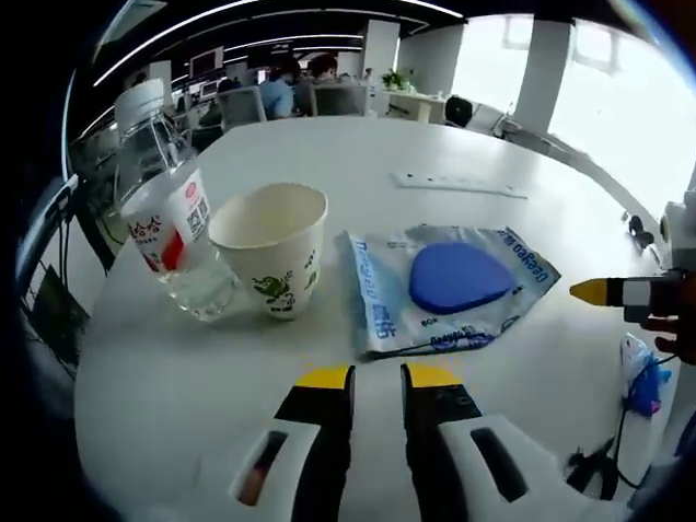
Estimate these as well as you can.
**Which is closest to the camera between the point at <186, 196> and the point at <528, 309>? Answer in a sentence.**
Weighing the point at <186, 196> against the point at <528, 309> for camera distance, the nearer is the point at <186, 196>.

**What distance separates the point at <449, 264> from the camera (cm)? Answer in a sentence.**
The point at <449, 264> appears at a camera distance of 19.7 cm.

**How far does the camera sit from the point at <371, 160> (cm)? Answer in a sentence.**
Looking through the camera, the point at <371, 160> is about 40.3 cm away.

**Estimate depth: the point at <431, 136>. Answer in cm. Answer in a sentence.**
The camera's distance to the point at <431, 136> comes out to 60.1 cm.

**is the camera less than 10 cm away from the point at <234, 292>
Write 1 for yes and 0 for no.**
0

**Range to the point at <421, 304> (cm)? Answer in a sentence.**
The z-distance from the camera to the point at <421, 304> is 17.3 cm.

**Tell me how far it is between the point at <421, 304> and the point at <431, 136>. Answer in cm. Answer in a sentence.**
distance from the point at <421, 304> to the point at <431, 136> is roughly 62.8 cm

